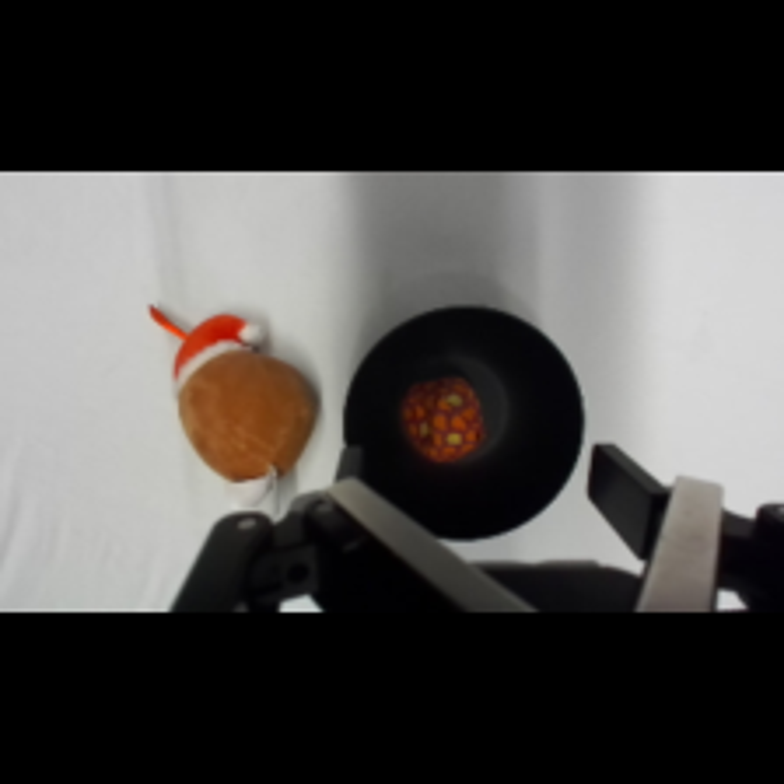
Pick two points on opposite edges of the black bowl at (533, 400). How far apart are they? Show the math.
Real size ≈ 17.8 cm
Edge pixels: (374, 348), (562, 489)
Size in the image = sqrt((562 - 374)^2 + (489 - 348)^2) = 235 px
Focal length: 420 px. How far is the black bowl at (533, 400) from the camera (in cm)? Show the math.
Distance from the camera = focal length * real size / size in the image = 420 * 17.8 / 235 = 31.8 cm
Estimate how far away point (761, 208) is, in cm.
34.2
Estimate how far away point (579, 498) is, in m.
0.380
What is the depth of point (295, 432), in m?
0.314
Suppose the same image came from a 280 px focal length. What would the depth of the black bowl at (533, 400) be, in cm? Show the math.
Distance from the camera = focal length * real size / size in the image = 280 * 17.8 / 235 = 21.2 cm
